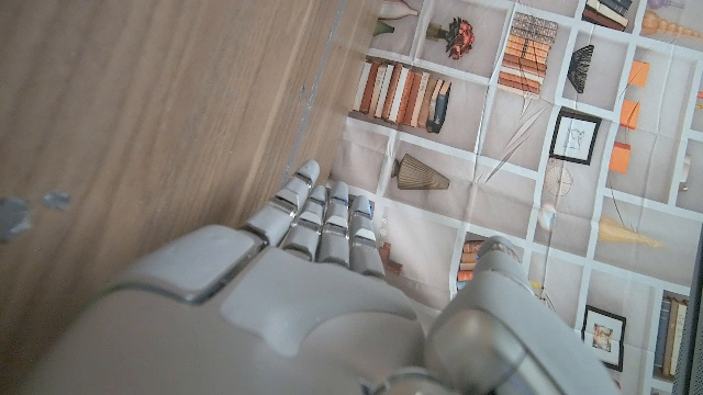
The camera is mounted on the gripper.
Input: Depth of the point at (402, 275) from the viewer? [cm] Use a full sentence.
Output: The distance between the lens and the point at (402, 275) is 53 centimetres.
Input: Which of the two, the point at (624, 200) or the point at (64, 102), is further from the camera? Use a full sentence.
Output: When the point at (624, 200) and the point at (64, 102) are compared by camera distance, the farther is the point at (624, 200).
Input: How far away from the viewer does the point at (438, 206) sit? [cm] Use a full sentence.
Output: The distance from the camera to the point at (438, 206) comes out to 56 centimetres.
Input: Can you tell me which is farther away, the point at (511, 41) or the point at (197, 42)? Use a full sentence.
Output: Seen from the camera, of the point at (511, 41) and the point at (197, 42) the further one is the point at (511, 41).
Input: how far is the point at (342, 160) from the point at (197, 42) in real life
[cm] Use a full sentence.
Output: The distance of the point at (197, 42) from the point at (342, 160) is about 44 centimetres.
Input: Estimate, in the real 3D scene, the distance from the point at (402, 275) to the point at (438, 206). [cm] Use a full sentence.
Output: Between the point at (402, 275) and the point at (438, 206), the distance is 17 centimetres.
Input: What depth would a depth sensor at the camera report for the point at (342, 160)? [cm] Use a full sentence.
Output: The camera sees the point at (342, 160) at a depth of 56 centimetres.
